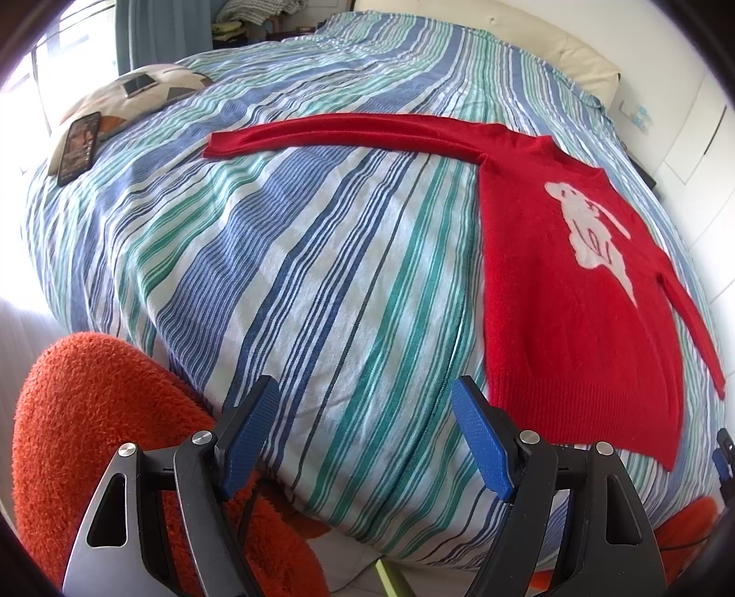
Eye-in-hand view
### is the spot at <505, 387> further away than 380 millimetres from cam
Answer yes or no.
No.

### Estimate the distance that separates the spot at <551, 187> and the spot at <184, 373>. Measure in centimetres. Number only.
44.5

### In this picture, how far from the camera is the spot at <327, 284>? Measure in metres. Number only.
0.179

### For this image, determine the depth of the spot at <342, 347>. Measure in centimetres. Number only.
16.3

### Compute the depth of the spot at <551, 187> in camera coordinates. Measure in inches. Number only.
11.7

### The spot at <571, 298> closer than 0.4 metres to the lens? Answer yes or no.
Yes.

